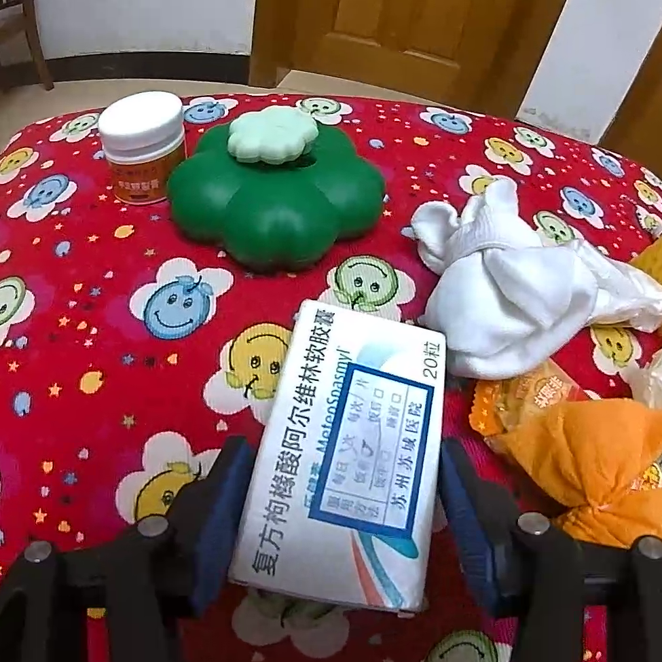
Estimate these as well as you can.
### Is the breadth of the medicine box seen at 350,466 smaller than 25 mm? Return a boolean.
False

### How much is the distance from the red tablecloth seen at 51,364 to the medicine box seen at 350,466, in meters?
Approximately 0.112 m

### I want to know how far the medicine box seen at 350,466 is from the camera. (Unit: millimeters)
Approximately 104 mm

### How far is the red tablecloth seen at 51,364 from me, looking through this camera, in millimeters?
Approximately 123 mm

